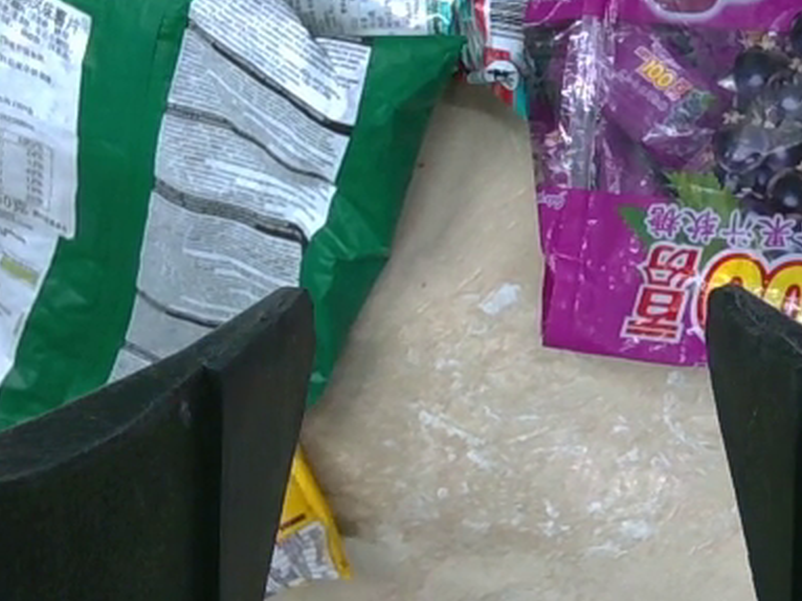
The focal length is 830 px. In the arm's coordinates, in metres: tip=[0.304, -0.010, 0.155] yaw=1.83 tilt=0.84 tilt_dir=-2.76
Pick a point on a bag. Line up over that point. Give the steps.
Bag: pixel (145, 156)
Spot straight below the gripper: (551, 250)
Gap right in the picture ≈ -0.134 m
Gap up in the picture ≈ 0.027 m
Picture right, in the arm's axes = (cos(yaw), sin(yaw)) = (cos(1.83), sin(1.83)) = (-0.256, 0.967)
Picture up, in the arm's axes = (-sin(yaw), cos(yaw)) = (-0.967, -0.256)
Move = gap right × picture right + gap up × picture up = -0.134 × (-0.256, 0.967) + 0.027 × (-0.967, -0.256) = (0.008, -0.136) m
Goal = tip + move = (0.304, -0.010) + (0.008, -0.136) = (0.312, -0.146) m
Length of the move = √(0.008² + (-0.136)²) = 0.136 m
Lined up already (within 0.02 m)? 0.136 ≥ 0.02, so no
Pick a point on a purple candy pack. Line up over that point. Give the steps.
Purple candy pack: pixel (796, 5)
Spot straight below the gripper: (551, 250)
Gap right in the picture ≈ 0.067 m
Gap up in the picture ≈ 0.068 m
Picture right, in the arm's axes = (cos(yaw), sin(yaw)) = (cos(1.83), sin(1.83)) = (-0.256, 0.967)
Picture up, in the arm's axes = (-sin(yaw), cos(yaw)) = (-0.967, -0.256)
Move = gap right × picture right + gap up × picture up = 0.067 × (-0.256, 0.967) + 0.068 × (-0.967, -0.256) = (-0.083, 0.047) m
Goal = tip + move = (0.304, -0.010) + (-0.083, 0.047) = (0.221, 0.037) m
Length of the move = √((-0.083)² + 0.047²) = 0.095 m
Lined up already (within 0.02 m)? 0.095 ≥ 0.02, so no
